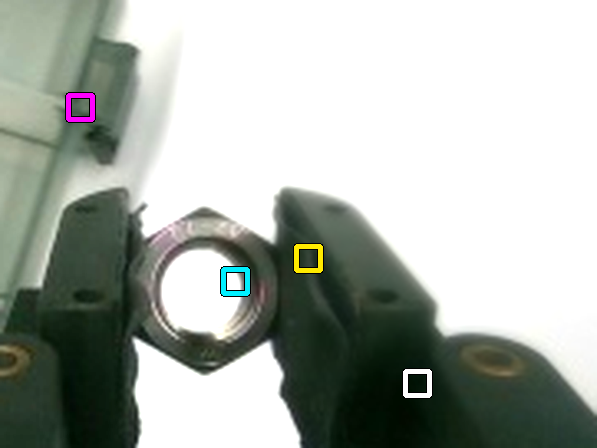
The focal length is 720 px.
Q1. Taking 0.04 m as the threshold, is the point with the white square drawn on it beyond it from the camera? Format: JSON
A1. {"result": true}

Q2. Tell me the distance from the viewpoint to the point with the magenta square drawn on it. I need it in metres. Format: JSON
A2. {"result_m": 0.168}

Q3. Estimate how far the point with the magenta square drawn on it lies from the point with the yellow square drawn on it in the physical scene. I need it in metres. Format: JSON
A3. {"result_m": 0.097}

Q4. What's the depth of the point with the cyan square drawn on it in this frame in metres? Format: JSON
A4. {"result_m": 0.205}

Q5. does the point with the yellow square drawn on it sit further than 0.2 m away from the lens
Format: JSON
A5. {"result": false}

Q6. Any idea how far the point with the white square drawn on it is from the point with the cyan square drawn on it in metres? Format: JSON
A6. {"result_m": 0.126}

